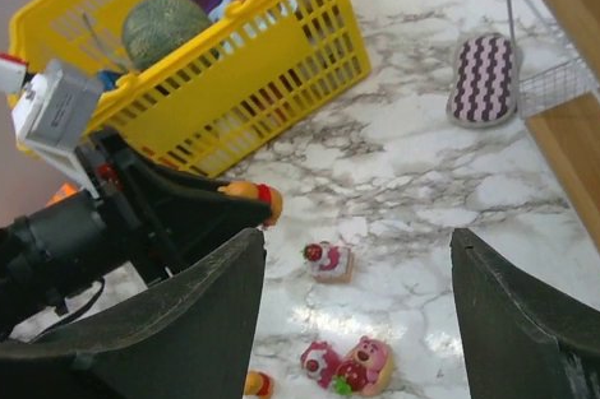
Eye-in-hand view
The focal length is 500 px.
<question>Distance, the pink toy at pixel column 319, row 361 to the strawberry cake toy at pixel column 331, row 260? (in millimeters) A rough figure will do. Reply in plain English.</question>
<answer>About 116 millimeters, straight-line.</answer>
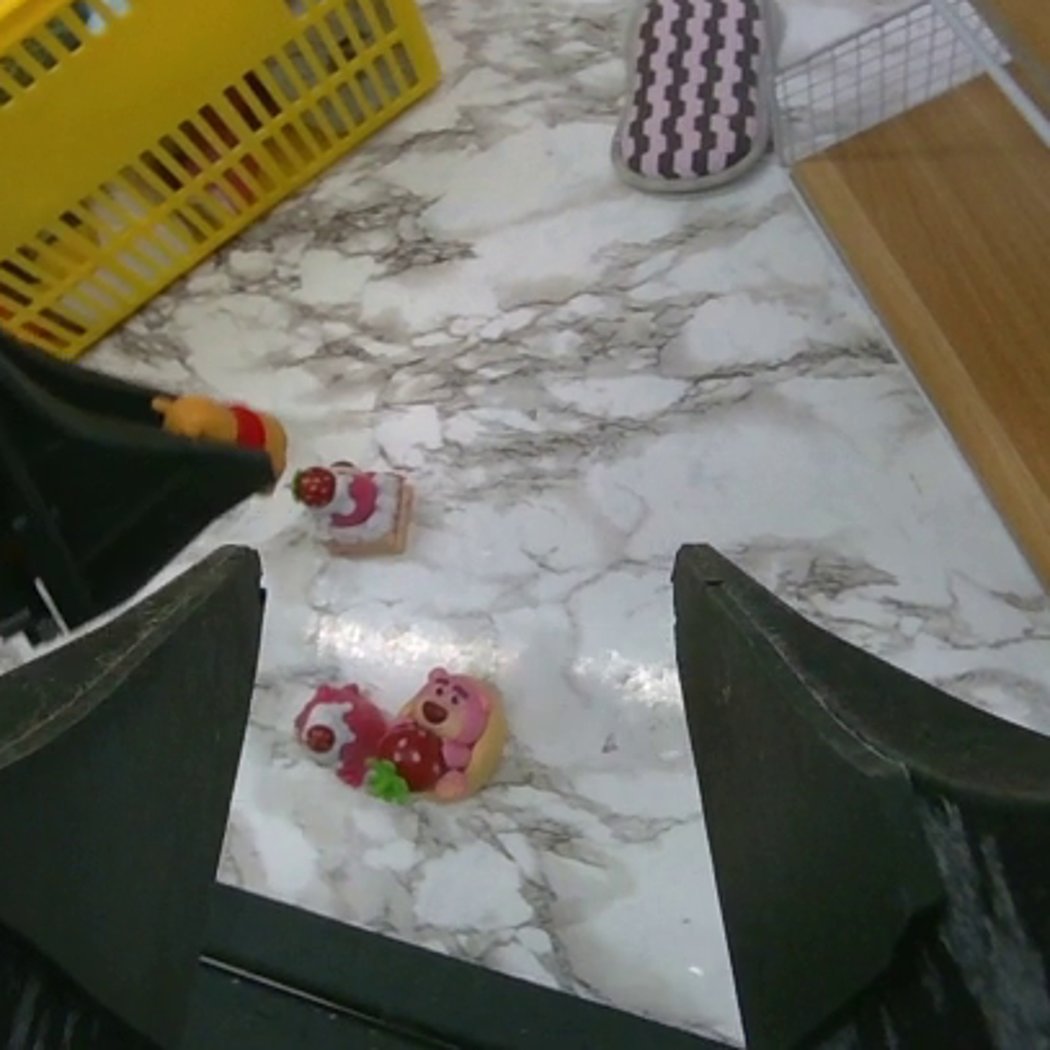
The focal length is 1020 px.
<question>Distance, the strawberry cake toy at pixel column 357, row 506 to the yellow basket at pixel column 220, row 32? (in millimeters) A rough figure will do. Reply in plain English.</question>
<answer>About 276 millimeters, straight-line.</answer>
